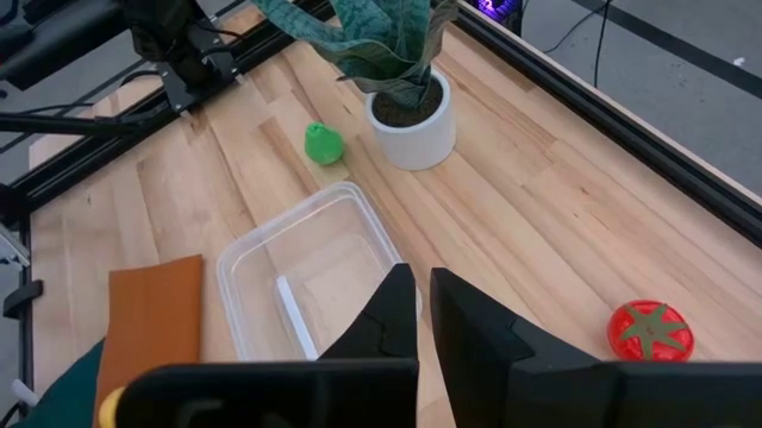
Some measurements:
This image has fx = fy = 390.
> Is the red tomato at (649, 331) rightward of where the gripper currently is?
Yes.
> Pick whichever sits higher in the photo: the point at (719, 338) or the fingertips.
The fingertips.
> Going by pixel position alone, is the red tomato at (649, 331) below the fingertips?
Yes.
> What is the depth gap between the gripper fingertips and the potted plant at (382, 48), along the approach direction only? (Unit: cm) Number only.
23.5
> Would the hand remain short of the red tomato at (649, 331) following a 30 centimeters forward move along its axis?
No.
